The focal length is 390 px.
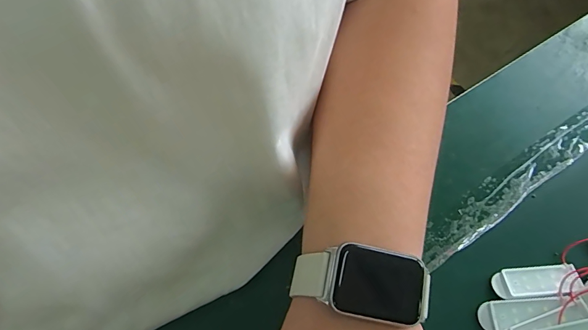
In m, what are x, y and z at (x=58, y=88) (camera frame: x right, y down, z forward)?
(-0.085, -0.027, 0.151)

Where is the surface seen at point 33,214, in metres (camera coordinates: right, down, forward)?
(-0.118, 0.023, 0.188)

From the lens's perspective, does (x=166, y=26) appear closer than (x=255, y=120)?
Yes

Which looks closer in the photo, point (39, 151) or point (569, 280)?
point (39, 151)

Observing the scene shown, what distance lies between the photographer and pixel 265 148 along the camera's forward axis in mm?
199

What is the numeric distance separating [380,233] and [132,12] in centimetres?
13.6

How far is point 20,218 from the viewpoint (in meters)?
0.186

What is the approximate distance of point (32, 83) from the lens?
14.6cm

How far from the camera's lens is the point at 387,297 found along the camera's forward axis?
0.567ft

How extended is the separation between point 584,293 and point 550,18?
5.295 feet

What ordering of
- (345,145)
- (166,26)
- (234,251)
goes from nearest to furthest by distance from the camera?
(166,26), (345,145), (234,251)

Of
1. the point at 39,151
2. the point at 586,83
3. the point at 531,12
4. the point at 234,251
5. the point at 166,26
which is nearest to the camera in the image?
the point at 166,26

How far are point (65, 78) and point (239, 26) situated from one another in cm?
6.5

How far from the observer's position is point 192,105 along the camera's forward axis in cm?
16.8

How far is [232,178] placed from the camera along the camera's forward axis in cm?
21.2

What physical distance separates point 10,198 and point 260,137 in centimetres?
10.9

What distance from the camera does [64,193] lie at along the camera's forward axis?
188 millimetres

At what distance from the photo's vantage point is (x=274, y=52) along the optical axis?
159mm

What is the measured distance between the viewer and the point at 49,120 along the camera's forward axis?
15.9 centimetres

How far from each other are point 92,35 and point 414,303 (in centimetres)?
16.1

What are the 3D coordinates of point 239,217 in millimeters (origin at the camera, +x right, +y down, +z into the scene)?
(-32, 31, 235)

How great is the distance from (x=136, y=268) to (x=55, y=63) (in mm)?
121

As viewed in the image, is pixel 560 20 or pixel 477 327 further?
pixel 560 20
